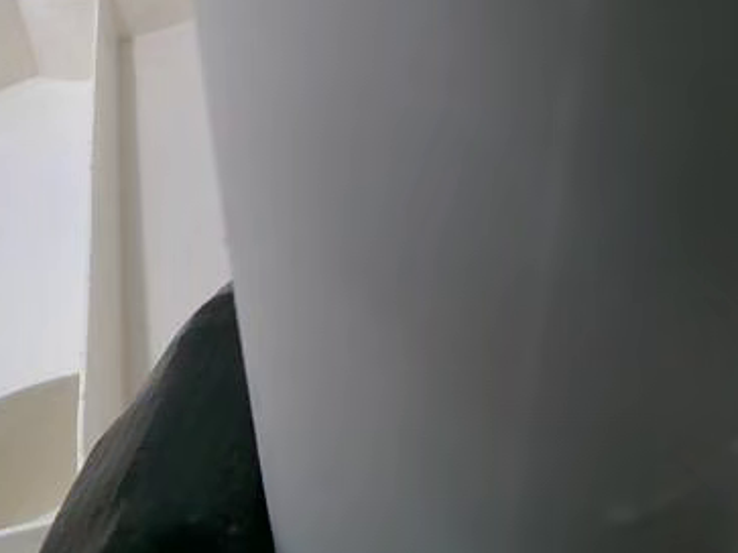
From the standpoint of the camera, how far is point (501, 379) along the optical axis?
0.186 ft

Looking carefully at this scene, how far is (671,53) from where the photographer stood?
44mm

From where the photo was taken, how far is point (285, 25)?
0.050 meters

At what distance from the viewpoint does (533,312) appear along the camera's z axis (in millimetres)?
54

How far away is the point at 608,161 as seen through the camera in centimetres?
4.7

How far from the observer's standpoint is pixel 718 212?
49 millimetres

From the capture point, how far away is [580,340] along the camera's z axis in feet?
0.179

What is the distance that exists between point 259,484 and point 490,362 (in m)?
0.019

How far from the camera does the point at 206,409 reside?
0.064m

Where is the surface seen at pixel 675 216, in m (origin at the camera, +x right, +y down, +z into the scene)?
(0.019, -0.004, 0.049)

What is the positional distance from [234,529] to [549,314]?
2.7 centimetres

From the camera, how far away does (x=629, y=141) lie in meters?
0.047

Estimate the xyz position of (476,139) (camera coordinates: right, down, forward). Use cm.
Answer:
(0.6, -0.8, 4.8)

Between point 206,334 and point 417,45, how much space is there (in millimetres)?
33

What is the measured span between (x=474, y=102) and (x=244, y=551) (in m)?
0.036

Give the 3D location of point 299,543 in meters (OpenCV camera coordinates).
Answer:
(-0.005, 0.019, 0.061)
